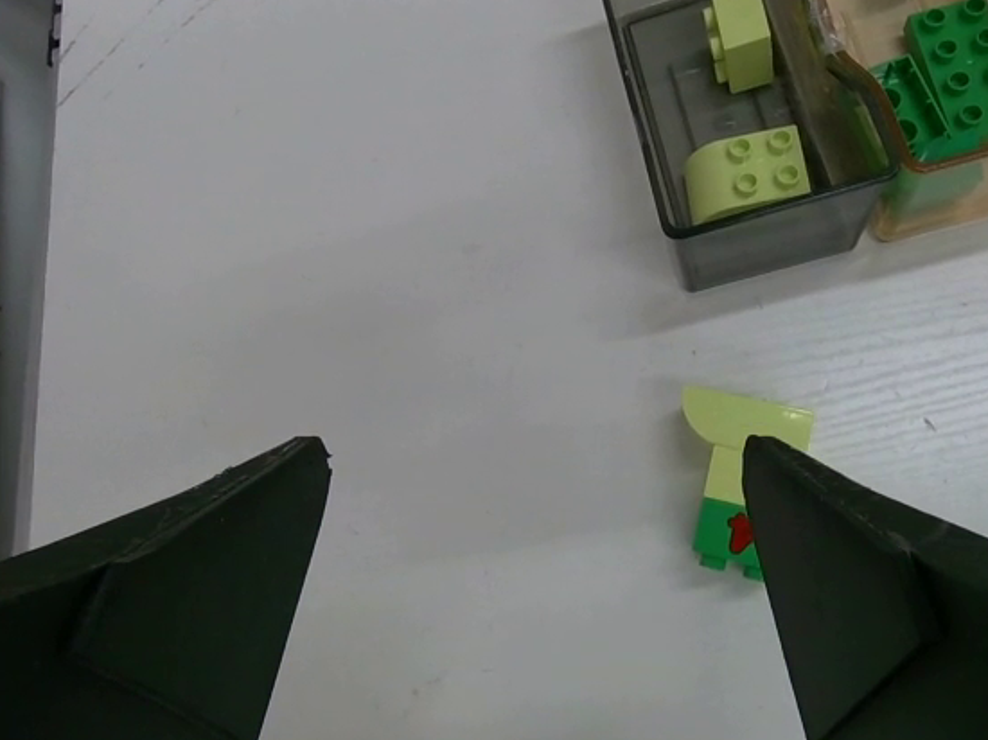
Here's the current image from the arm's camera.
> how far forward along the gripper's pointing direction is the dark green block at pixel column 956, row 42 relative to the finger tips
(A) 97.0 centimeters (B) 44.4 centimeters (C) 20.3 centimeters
(C) 20.3 centimeters
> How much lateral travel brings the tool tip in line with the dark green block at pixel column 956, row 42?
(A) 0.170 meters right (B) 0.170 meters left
(A) 0.170 meters right
